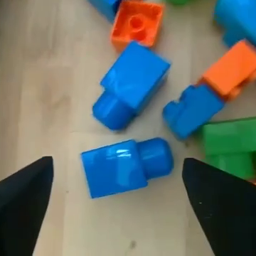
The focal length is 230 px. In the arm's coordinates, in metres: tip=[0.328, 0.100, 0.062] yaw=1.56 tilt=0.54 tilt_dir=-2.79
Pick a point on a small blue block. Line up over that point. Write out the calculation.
Small blue block: at (126, 167)
Spot straight below the gripper: (128, 168)
Offset right in the picture ≈ -0.001 m
Offset up in the picture ≈ 0.001 m
Picture right, in the arm's axes = (cos(yaw), sin(yaw)) = (cos(1.56), sin(1.56)) = (0.011, 1.000)
Picture up, in the arm's axes = (-sin(yaw), cos(yaw)) = (-1.000, 0.011)
Move = offset right × picture right + offset up × picture up = -0.001 × (0.011, 1.000) + 0.001 × (-1.000, 0.011) = (-0.001, -0.001) m
Goal = tip + move = (0.328, 0.100) + (-0.001, -0.001) = (0.327, 0.099) m
Distance to move = √((-0.001)² + (-0.001)²) = 0.001 m
Lined up before moving (within 0.02 m)? 0.001 < 0.02, so yes
